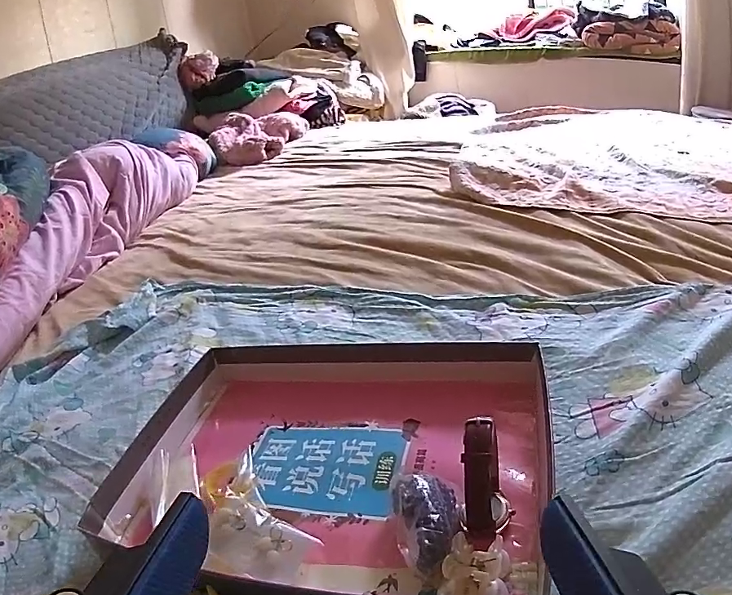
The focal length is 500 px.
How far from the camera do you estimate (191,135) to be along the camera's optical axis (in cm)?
143.2

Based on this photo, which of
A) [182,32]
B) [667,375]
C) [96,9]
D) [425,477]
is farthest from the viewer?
[182,32]

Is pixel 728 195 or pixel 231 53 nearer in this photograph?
pixel 728 195

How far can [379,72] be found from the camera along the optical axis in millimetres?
2419

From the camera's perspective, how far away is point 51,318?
0.762 metres

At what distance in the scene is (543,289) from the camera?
53.0cm

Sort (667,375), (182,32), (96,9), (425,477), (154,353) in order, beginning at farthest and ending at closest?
(182,32)
(96,9)
(154,353)
(667,375)
(425,477)

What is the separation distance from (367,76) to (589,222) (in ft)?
6.431

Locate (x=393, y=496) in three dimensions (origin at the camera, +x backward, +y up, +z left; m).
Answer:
(-0.284, -0.119, -0.017)

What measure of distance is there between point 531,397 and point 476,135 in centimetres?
105.3

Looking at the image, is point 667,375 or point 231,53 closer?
point 667,375

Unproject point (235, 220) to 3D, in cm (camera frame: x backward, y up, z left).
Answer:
(-98.3, 15.9, 26.2)

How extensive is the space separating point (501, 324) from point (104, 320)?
1.711ft

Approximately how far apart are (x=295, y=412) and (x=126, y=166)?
88.1cm

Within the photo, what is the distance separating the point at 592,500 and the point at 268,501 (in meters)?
0.219

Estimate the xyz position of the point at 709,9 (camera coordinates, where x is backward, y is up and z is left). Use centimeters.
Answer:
(-180.1, 157.2, -171.3)

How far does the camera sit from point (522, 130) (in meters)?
1.336

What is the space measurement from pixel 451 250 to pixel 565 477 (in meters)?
0.397

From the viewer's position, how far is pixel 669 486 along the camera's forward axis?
0.870 ft

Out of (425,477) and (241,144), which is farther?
(241,144)

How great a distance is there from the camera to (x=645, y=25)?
211.2cm

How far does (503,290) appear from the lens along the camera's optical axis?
538 mm

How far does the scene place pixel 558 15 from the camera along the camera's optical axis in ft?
8.276
